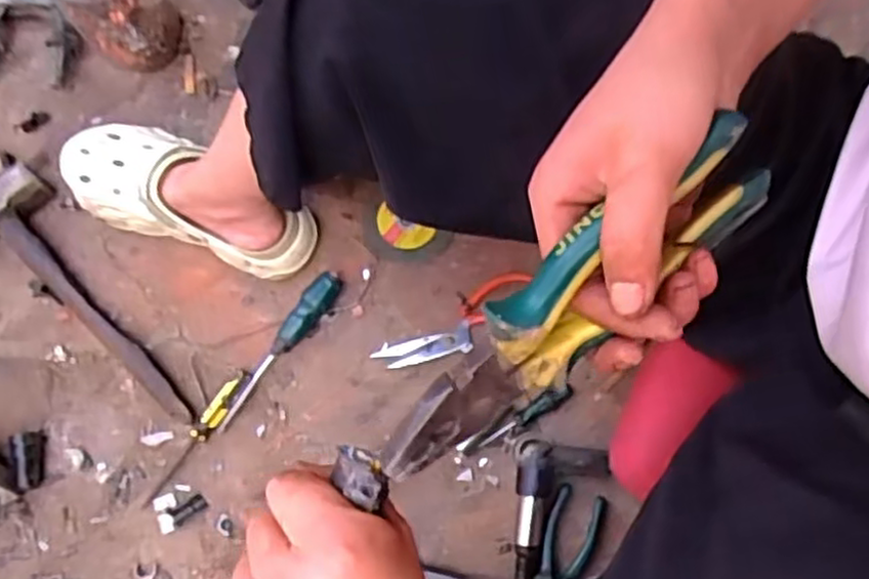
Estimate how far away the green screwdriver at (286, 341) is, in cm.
77.0
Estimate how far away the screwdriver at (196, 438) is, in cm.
74.4
